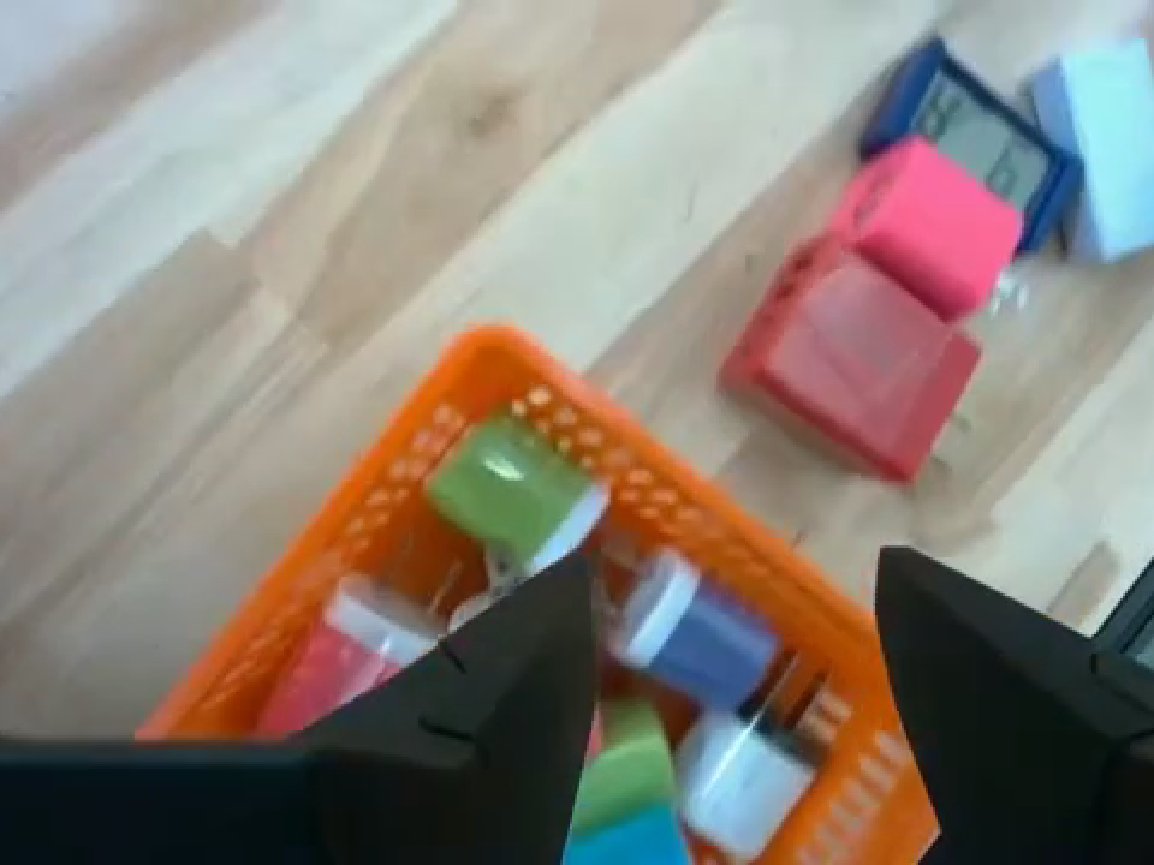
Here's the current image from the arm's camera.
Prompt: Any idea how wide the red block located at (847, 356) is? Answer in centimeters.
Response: 5.6 centimeters

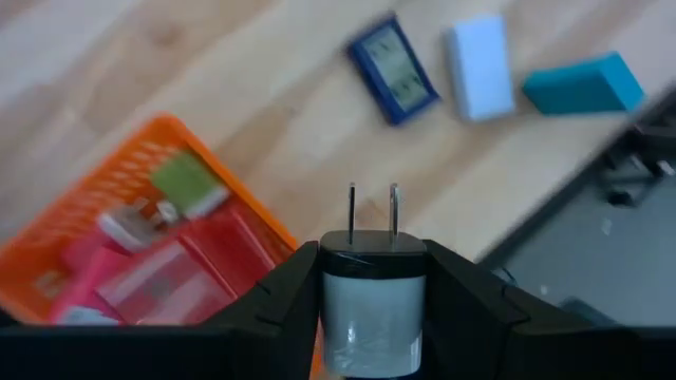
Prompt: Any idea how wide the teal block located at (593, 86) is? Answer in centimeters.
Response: 3.1 centimeters

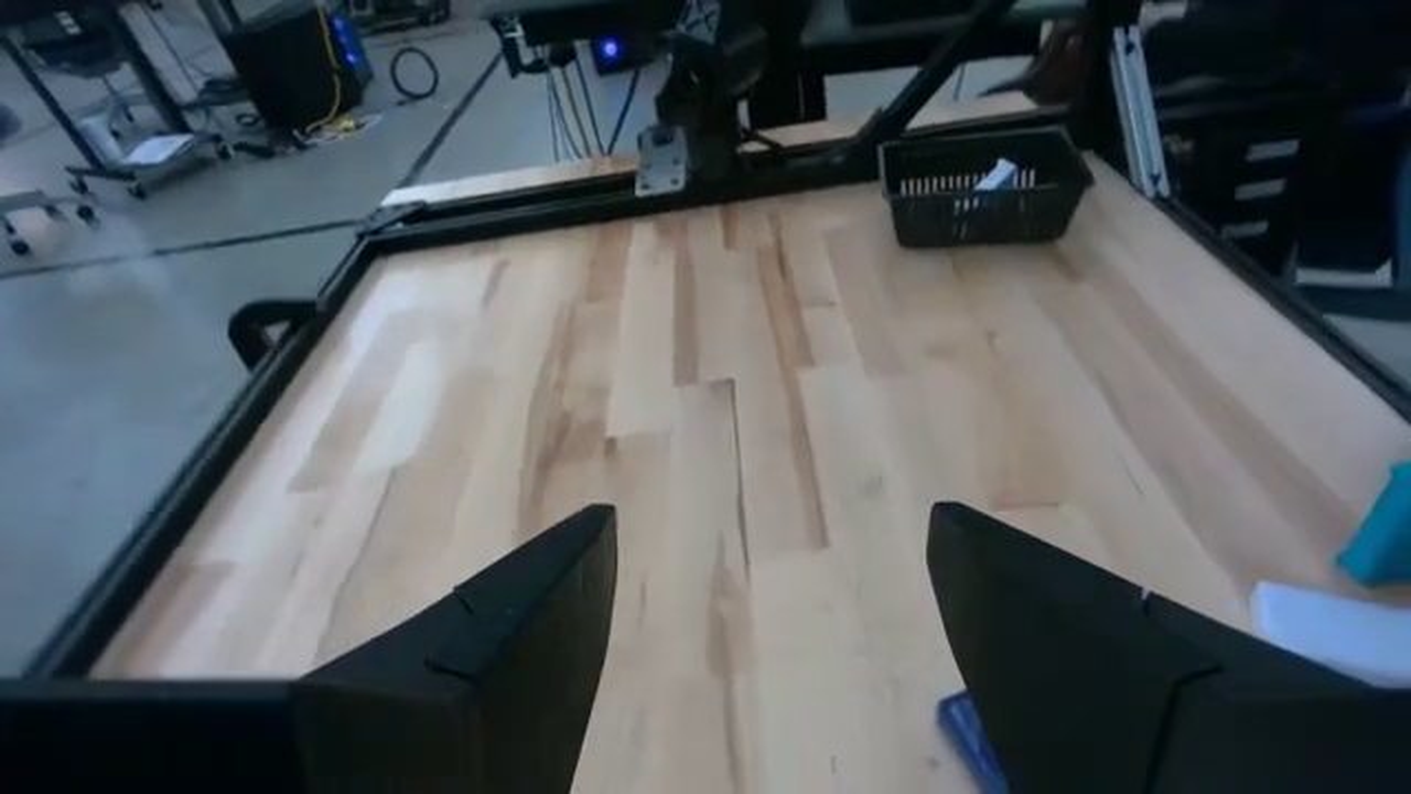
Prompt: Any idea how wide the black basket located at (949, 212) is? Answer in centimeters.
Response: 14.6 centimeters

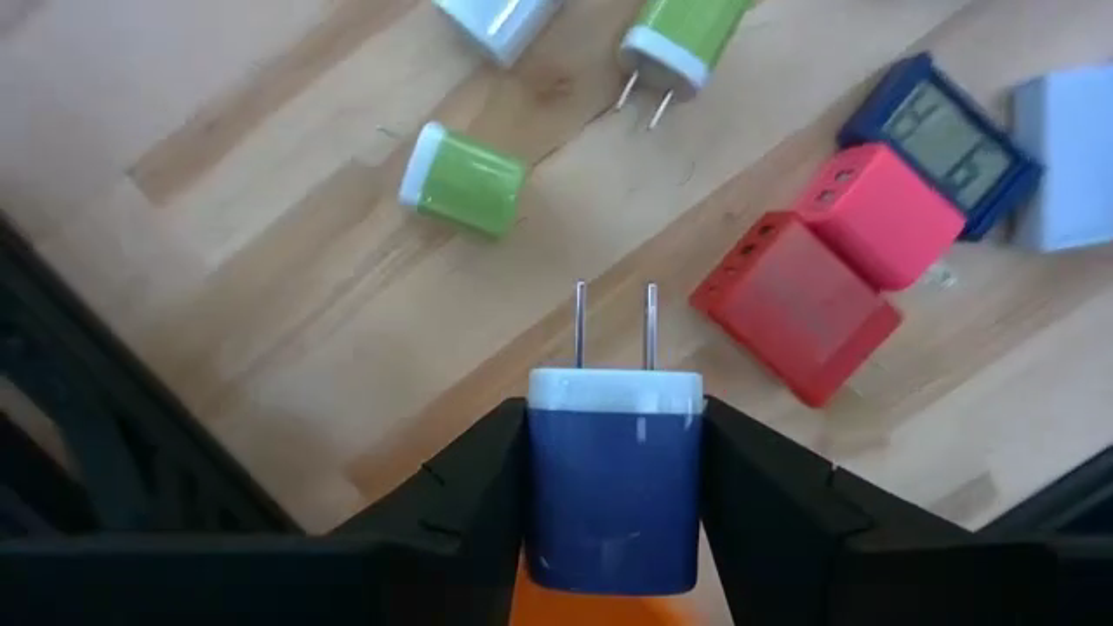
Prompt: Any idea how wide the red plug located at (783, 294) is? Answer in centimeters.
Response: 5.7 centimeters

